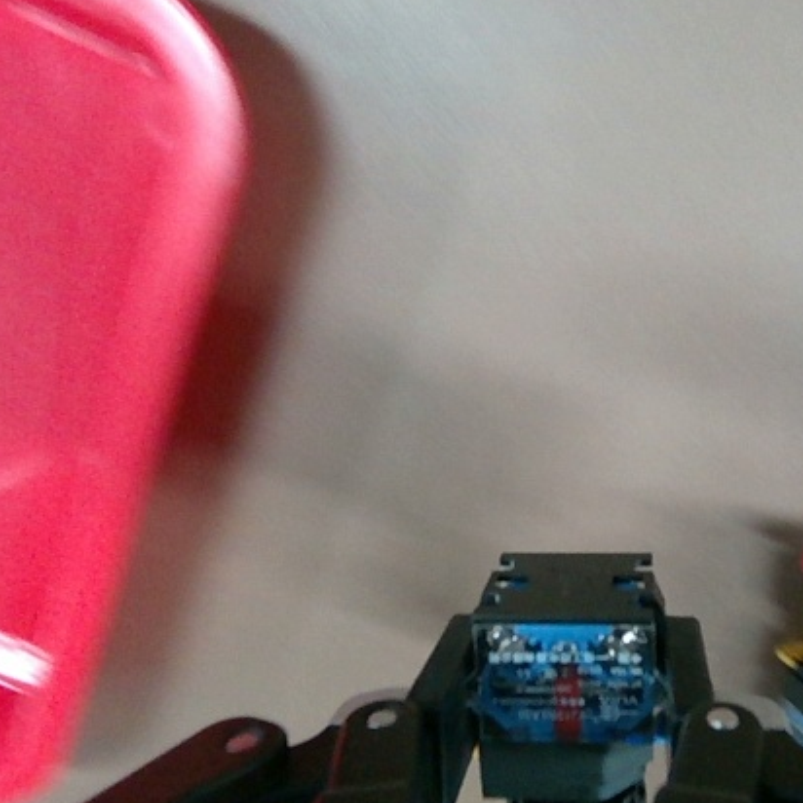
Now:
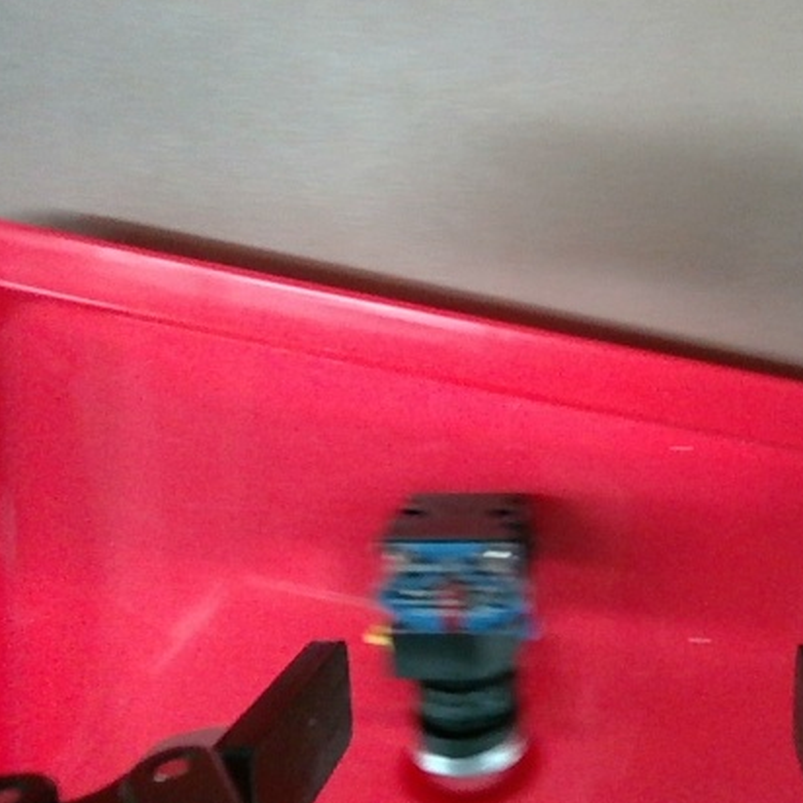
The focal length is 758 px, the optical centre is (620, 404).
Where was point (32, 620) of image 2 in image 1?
out of view
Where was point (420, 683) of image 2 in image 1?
moved
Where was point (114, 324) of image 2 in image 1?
out of view
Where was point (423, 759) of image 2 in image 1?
out of view
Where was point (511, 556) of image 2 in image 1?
moved
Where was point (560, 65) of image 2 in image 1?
out of view
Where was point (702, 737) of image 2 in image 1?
out of view
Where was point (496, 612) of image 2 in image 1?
moved
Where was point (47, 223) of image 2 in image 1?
out of view
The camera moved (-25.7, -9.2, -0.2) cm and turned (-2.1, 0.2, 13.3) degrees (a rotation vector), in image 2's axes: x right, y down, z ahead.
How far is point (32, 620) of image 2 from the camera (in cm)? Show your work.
Same point in image 1: out of view, so can't triangulate
Estimated depth ≈ 21.0 cm
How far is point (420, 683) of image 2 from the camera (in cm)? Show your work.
Same point in image 1: it moved, so can't triangulate
Estimated depth ≈ 18.8 cm
